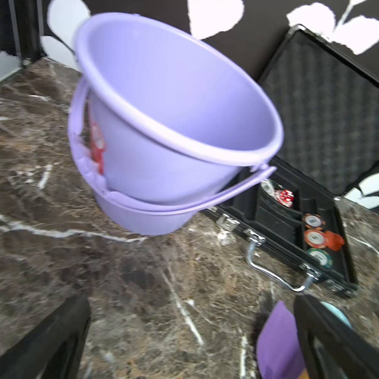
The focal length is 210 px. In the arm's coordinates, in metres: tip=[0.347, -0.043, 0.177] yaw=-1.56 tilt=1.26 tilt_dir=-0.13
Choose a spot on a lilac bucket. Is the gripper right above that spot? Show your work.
Lilac bucket: at (171, 114)
Spot straight below the gripper: (120, 355)
Gap right in the picture ≈ -0.001 m
Gap up in the picture ≈ 0.265 m
Picture right, in the arm's axes = (cos(yaw), sin(yaw)) = (cos(-1.56), sin(-1.56)) = (0.011, -1.000)
Picture up, in the arm's axes = (-sin(yaw), cos(yaw)) = (1.000, 0.011)
Move = gap right * picture right + gap up * picture up = -0.001 * (0.011, -1.000) + 0.265 * (1.000, 0.011) = (0.265, 0.004) m
Goal = tip + move = (0.347, -0.043) + (0.265, 0.004) = (0.612, -0.039) m
Distance to move = sqrt(0.265^2 + 0.004^2) = 0.265 m
Lined up (within 0.02 m)? 0.265 >= 0.02, so no
